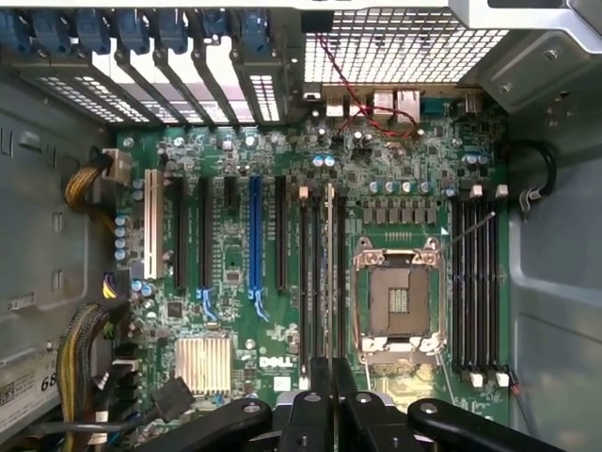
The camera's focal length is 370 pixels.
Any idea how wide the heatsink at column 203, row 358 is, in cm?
Probably around 4.4 centimetres.
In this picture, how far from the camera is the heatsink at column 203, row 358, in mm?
It's about 295 millimetres away.
